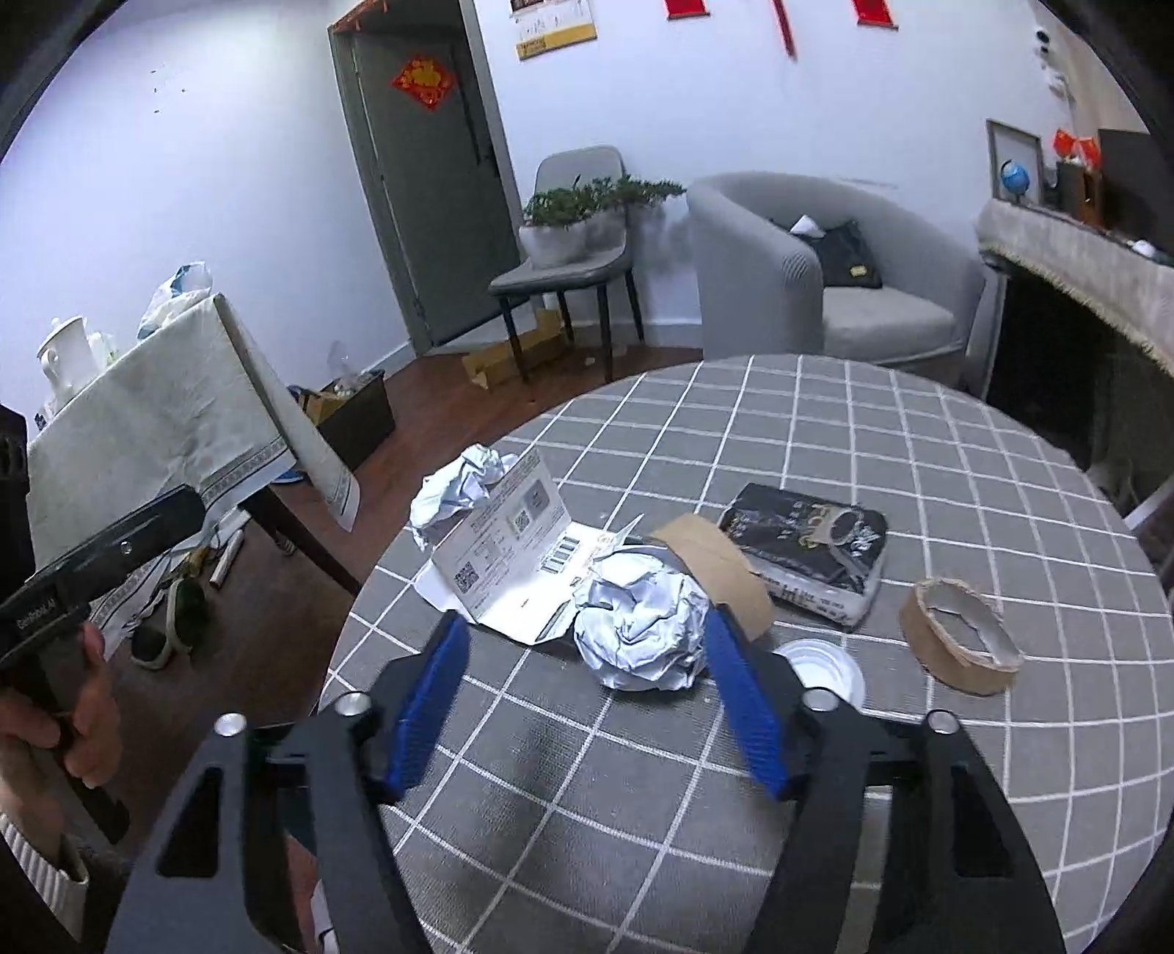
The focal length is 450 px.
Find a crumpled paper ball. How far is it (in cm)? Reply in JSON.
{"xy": [640, 629], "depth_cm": 14.0}
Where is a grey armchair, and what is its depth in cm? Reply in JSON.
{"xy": [761, 269], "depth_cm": 73.5}
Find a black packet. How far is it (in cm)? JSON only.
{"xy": [807, 557], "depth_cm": 16.2}
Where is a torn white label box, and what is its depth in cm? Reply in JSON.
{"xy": [513, 565], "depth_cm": 20.1}
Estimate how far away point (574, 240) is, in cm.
124.9
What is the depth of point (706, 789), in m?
0.122
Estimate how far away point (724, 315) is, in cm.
99.6
